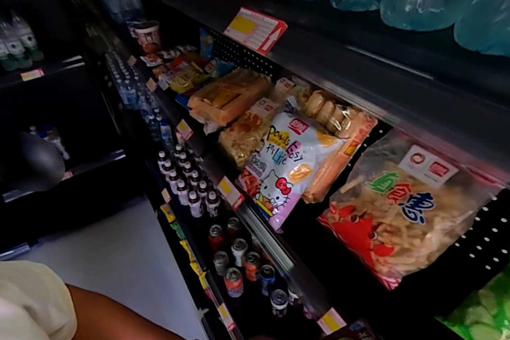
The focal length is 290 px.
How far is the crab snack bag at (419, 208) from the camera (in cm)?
49.6
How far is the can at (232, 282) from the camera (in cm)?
103.8
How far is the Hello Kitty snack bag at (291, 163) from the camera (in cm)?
59.6
